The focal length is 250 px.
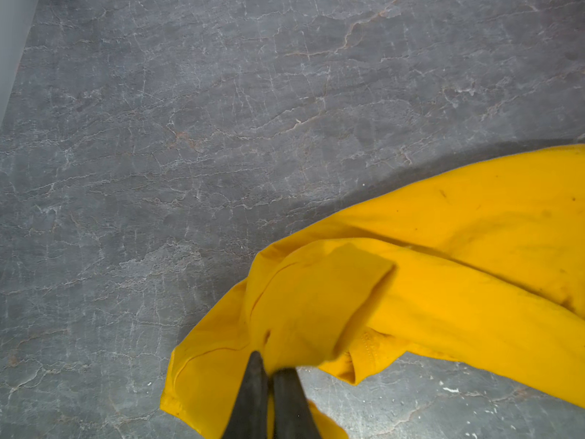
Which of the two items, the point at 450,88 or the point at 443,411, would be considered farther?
the point at 450,88

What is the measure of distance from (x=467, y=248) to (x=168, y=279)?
1.011 ft

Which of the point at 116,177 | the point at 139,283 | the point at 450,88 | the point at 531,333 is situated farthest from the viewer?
the point at 450,88

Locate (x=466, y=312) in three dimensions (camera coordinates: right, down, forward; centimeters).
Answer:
(15.3, 7.7, 23.4)

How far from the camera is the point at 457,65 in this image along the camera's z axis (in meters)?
0.319

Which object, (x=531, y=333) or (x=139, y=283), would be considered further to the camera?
(x=139, y=283)

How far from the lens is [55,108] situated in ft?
1.003

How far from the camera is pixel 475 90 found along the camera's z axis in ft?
1.026

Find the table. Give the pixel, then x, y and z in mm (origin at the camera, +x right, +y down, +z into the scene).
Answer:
(147, 152), at (-183, -80, 294)

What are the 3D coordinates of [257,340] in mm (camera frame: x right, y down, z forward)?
(-14, 44, 94)

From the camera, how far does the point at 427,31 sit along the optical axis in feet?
1.078

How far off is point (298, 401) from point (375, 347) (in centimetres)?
19.1

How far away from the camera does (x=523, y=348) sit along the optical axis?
0.755 ft

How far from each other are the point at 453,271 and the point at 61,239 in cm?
42.6

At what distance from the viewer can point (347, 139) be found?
299mm

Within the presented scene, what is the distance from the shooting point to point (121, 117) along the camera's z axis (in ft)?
0.994

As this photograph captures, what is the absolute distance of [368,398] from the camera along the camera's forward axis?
24.5 cm

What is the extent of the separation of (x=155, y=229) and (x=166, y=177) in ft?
0.200
